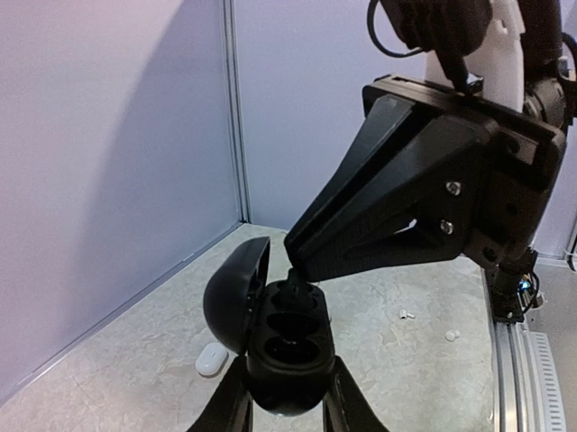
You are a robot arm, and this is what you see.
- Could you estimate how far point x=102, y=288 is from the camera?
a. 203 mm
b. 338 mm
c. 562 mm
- c.
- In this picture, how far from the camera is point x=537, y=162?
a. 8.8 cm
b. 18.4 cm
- a.
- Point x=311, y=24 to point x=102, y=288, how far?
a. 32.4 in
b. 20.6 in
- a.
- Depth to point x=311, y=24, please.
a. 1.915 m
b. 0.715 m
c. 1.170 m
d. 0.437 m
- b.
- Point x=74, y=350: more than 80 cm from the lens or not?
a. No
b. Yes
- a.
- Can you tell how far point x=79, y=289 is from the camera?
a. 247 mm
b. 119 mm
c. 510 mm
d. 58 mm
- c.
